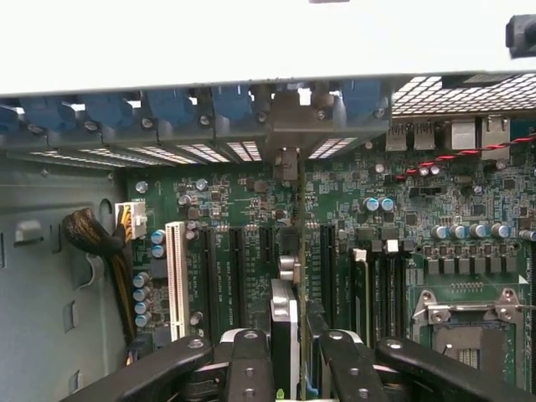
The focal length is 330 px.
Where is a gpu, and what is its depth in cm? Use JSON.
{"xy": [285, 322], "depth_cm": 13.1}
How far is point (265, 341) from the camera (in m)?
0.108
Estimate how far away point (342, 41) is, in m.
0.073
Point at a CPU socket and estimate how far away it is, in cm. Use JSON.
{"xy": [469, 327], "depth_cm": 22.3}
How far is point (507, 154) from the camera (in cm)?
19.2
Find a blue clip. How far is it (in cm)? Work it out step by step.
Position in the image: (172, 110)
Edges: (153, 113), (188, 98)
Apparent size = √((188 − 153)² + (113 − 98)²) = 38 px
True size ≈ 1.2 cm
Distance from the camera = focal length × true size / apparent size = 330 × 1.2 / 38 = 10.4 cm
